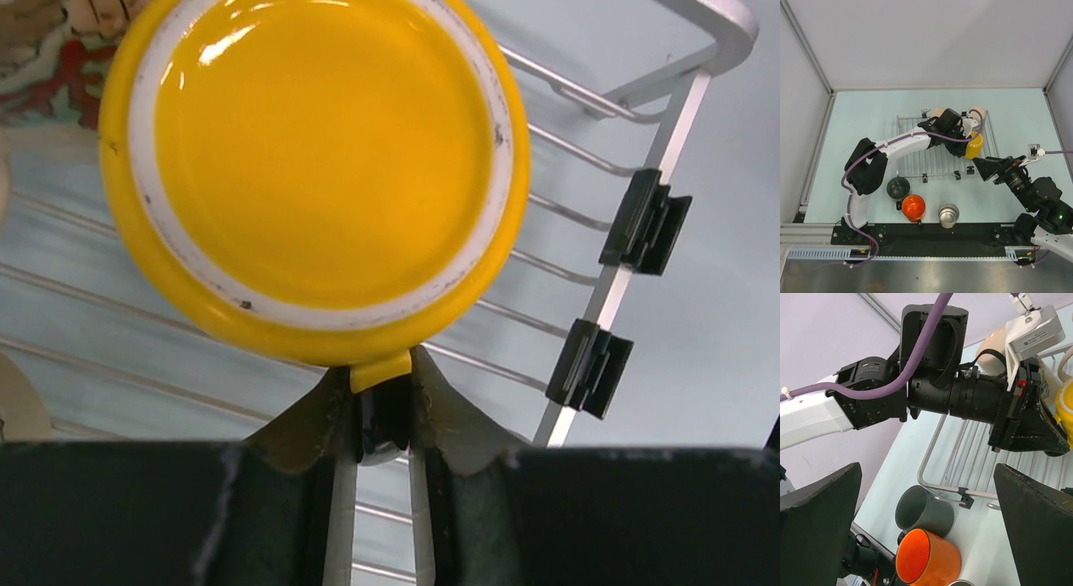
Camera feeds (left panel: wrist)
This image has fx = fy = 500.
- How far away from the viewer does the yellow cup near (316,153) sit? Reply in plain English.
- The yellow cup near (316,153) has a depth from the camera of 0.097 meters.
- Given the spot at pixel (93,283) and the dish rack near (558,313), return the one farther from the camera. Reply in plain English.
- Looking at the spot at pixel (93,283) and the dish rack near (558,313), the one further back is the dish rack near (558,313).
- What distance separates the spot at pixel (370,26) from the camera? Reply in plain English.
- In this image, the depth of the spot at pixel (370,26) is roughly 0.098 meters.
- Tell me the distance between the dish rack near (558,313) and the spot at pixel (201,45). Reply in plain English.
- The distance separating the dish rack near (558,313) and the spot at pixel (201,45) is roughly 0.210 meters.
